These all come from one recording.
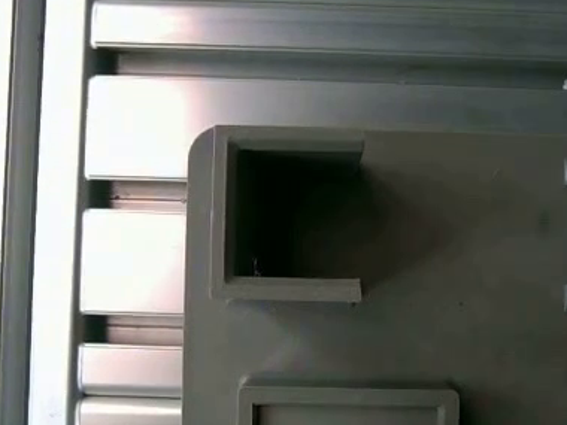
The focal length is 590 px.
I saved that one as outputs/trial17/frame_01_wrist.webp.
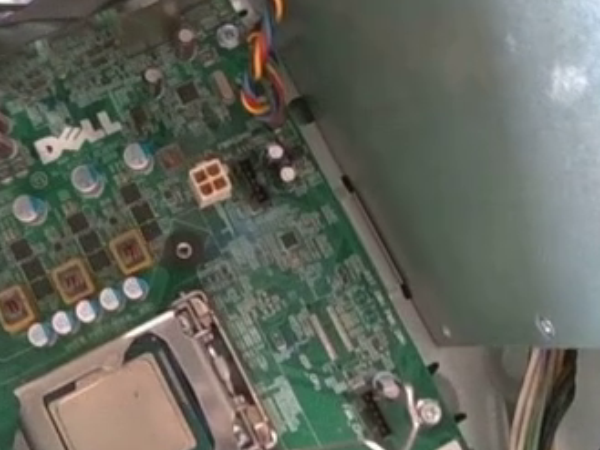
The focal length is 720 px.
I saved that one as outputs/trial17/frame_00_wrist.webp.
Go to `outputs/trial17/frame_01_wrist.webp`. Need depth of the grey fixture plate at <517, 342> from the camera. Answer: About 6.3 inches
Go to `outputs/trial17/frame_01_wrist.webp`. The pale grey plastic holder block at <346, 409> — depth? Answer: About 6.0 inches
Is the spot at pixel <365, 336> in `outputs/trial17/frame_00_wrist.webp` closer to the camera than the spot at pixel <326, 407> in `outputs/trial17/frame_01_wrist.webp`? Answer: Nope
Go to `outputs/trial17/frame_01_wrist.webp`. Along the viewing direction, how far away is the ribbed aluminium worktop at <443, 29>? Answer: About 7.0 inches
